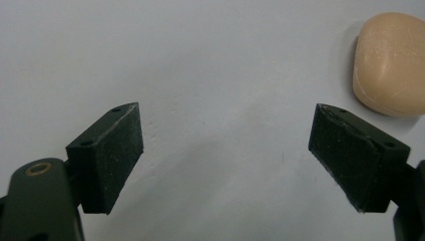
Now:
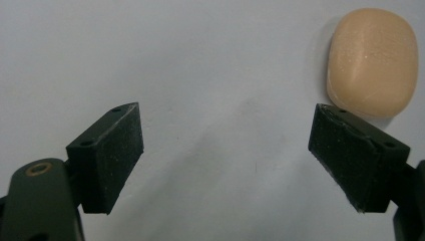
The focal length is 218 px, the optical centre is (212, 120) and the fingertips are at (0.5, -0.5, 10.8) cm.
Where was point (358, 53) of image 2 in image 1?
[387, 51]
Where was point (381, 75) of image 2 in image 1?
[411, 73]
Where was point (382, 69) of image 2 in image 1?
[412, 67]
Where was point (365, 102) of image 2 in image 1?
[395, 98]
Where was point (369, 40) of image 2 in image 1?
[397, 40]
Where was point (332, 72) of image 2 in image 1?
[359, 69]
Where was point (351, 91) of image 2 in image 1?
[380, 87]
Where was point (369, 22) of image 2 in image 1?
[396, 24]
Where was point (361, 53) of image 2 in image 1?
[389, 51]
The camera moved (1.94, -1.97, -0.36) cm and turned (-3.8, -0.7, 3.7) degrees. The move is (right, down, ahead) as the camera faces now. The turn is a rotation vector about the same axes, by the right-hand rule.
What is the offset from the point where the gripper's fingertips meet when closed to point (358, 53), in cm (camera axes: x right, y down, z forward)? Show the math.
Same point in image 1: (387, 51)
Lens distortion: small
Corrected for the turn = (387, 51) rotated by (3.8, 0.7, -3.7) degrees = (391, 22)
Shift in x = 391 - 358 = 33 px
Pixels from centre = 391 - 212 = 179 px
Depth = (focal length × move right - pixels from centre × move ahead) / shift = (218 × 1.94 - 179 × (-0.36)) / 33 = (422.92 - (-64.44)) / 33 = 487.36 / 33 = 14.8 cm
Right of the camera = (x - centre x) × depth / focal length = (358 - 212) × 14.8 / 218 = 9.9 cm
Down from the camera = (y - centre y) × depth / focal length = (53 - 120) × 14.8 / 218 = -4.5 cm
From the fingertips = (right, down, depth) - fingertips = (9.9, -4.5, 14.8) - (0.5, -0.5, 10.8) = (9.4, -4.0, 4.0) cm
Would closing now pinch that exact spot? no
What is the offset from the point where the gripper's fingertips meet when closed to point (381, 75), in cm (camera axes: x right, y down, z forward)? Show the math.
Same point in image 1: (411, 73)
Lens distortion: small
Corrected for the turn = (411, 73) rotated by (3.8, 0.7, -3.7) degrees = (416, 44)
Shift in x = 416 - 381 = 35 px
Pixels from centre = 416 - 212 = 204 px
Depth = (focal length × move right - pixels from centre × move ahead) / shift = (218 × 1.94 - 204 × (-0.36)) / 35 = (422.92 - (-73.44)) / 35 = 496.36 / 35 = 14.2 cm
Right of the camera = (x - centre x) × depth / focal length = (381 - 212) × 14.2 / 218 = 11.0 cm
Down from the camera = (y - centre y) × depth / focal length = (75 - 120) × 14.2 / 218 = -2.9 cm
From the fingertips = (right, down, depth) - fingertips = (11.0, -2.9, 14.2) - (0.5, -0.5, 10.8) = (10.5, -2.4, 3.4) cm
Would closing now pinch that exact spot? no
